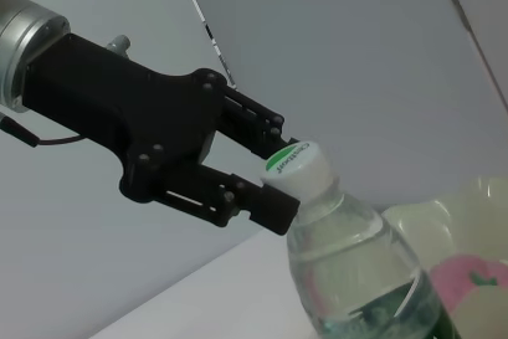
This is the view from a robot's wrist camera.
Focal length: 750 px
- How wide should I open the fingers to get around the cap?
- 2.9 cm
